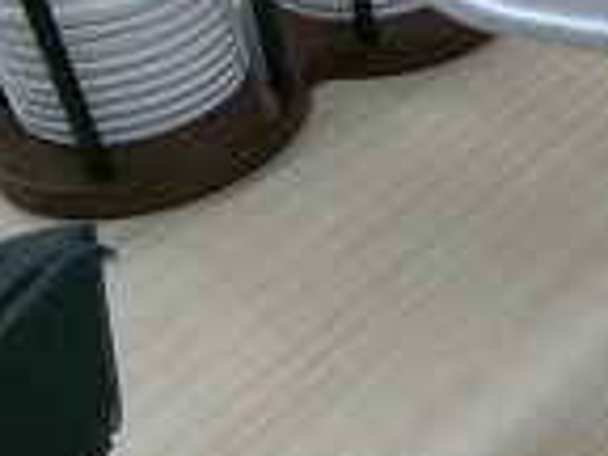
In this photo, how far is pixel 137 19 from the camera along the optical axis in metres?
0.270

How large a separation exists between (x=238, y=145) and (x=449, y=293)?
0.286 ft

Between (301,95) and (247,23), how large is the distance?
0.149 ft

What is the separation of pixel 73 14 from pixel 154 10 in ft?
0.069

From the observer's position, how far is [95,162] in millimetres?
276

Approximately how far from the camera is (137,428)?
21.8cm

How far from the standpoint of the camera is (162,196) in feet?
0.916

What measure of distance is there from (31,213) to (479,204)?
0.133 metres

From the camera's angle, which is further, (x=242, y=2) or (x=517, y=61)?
(x=242, y=2)

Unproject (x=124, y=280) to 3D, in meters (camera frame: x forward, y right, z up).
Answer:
(0.261, -0.046, -0.014)

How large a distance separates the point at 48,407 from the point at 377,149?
0.215 metres

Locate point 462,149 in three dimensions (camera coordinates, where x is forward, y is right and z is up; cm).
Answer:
(27.9, 4.9, 2.4)

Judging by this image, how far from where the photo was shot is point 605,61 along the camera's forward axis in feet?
1.003

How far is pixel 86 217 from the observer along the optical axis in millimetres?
284

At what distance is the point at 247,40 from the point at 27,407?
0.856 feet

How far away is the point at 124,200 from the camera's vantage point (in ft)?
0.914

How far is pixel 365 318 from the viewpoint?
231 millimetres

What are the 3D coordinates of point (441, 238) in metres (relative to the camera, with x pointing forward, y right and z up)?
(0.249, 0.038, -0.003)

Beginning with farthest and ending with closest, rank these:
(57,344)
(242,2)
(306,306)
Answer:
(242,2), (306,306), (57,344)

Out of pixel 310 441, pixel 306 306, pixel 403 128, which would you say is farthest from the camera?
pixel 403 128

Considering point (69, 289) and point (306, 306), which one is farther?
point (306, 306)

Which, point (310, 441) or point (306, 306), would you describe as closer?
point (310, 441)

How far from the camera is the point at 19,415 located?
75mm
